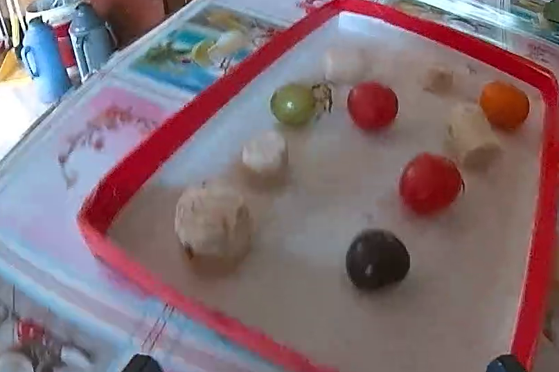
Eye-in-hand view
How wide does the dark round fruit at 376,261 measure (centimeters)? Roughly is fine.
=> 3 centimeters
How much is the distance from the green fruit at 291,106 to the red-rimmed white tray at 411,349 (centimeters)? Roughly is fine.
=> 15 centimeters
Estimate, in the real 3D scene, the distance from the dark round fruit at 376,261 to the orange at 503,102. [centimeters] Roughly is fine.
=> 16 centimeters
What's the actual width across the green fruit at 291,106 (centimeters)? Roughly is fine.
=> 3 centimeters
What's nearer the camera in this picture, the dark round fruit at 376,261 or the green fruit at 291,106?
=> the dark round fruit
